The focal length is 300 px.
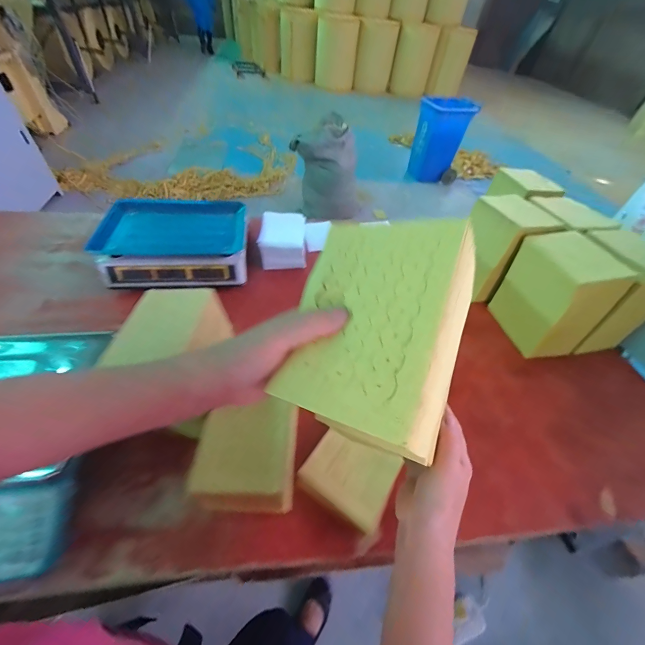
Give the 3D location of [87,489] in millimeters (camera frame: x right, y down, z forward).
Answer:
(-316, 225, 397)

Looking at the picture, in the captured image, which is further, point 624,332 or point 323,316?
point 624,332

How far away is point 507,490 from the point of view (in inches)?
18.38

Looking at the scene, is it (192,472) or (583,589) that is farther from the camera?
(583,589)

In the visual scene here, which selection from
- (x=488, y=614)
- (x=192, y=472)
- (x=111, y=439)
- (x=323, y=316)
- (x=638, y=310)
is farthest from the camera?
(x=488, y=614)

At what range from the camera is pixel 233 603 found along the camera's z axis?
100.4 cm

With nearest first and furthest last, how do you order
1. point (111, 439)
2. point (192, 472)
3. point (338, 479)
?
point (111, 439) → point (192, 472) → point (338, 479)

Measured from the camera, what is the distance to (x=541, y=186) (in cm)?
80.8

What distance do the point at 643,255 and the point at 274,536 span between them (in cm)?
81.8

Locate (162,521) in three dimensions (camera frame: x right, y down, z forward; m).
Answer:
(-0.220, 0.275, 0.408)

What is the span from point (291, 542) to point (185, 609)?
902 mm

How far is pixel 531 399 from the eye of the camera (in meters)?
0.581

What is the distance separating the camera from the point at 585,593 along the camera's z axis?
1.052 m

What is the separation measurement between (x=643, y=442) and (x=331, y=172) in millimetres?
2274

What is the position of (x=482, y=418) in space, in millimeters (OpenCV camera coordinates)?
(295, 177, 546)

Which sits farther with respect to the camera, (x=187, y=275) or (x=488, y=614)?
(x=488, y=614)

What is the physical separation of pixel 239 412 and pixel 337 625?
3.213 ft

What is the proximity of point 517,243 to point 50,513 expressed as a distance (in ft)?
2.954

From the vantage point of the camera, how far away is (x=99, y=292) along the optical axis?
2.232 feet

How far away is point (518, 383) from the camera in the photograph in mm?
605

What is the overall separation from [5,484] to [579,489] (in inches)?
31.12

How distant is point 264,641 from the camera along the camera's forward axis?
0.621 m

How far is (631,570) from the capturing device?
40.42 inches
